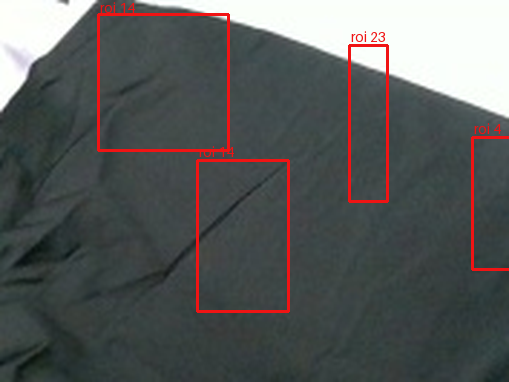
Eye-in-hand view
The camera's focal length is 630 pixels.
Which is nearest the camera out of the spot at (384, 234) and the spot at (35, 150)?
The spot at (384, 234).
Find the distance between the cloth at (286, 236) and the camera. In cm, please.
19.6 centimetres.
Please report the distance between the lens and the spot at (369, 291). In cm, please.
17.8 centimetres.
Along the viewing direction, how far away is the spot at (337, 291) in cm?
18.1 centimetres.
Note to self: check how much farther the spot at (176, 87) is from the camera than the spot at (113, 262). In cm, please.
4.0 centimetres.
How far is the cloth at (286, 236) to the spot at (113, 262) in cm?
5.9 centimetres.
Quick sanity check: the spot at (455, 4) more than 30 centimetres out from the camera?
No.
